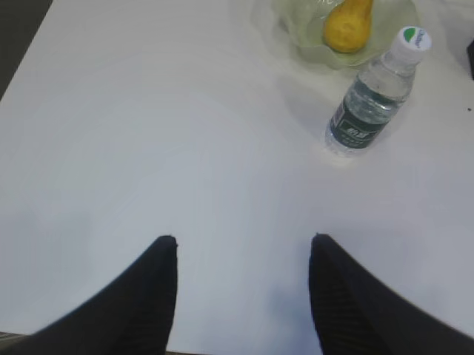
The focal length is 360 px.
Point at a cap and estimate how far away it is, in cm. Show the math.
Pixel: (412, 42)
Edge pixels: (401, 60), (421, 28)
Span in the image = √((421 - 401)² + (60 - 28)²) = 38 px
True span ≈ 3.3 cm
Distance from the camera = focal length × true span / span in the image = 360 × 3.3 / 38 = 31.3 cm
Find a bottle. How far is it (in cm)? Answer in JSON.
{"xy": [381, 89], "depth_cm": 36.4}
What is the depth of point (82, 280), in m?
0.364
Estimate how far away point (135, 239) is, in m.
0.389
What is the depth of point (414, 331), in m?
0.068
